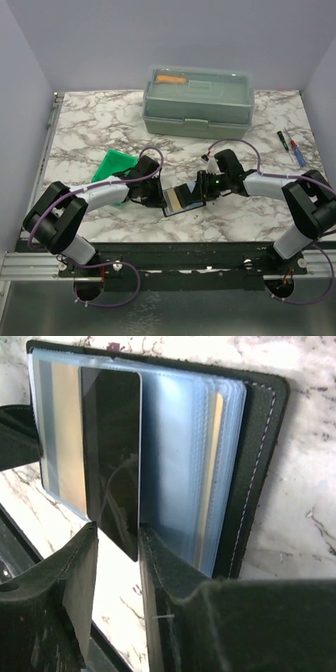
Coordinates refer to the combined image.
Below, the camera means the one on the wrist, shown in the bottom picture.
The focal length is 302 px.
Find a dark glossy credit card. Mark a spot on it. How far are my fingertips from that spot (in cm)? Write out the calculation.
Where the fingertips would meet: pixel (117, 529), depth ≈ 14.9 cm
Dark glossy credit card: pixel (110, 442), depth ≈ 14.3 cm
Ahead = object depth - fingertip depth = 14.3 - 14.9 = -0.6 cm
Right of the fingertips ≈ -0.3 cm
Down from the fingertips ≈ -4.2 cm
Total distance = √(ahead² + right² + down²) = √((-0.6)² + (-0.3)² + (-4.2)²) = 4.3 cm
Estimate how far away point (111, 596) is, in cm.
22.0
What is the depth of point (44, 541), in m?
0.273
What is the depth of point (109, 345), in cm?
14.1
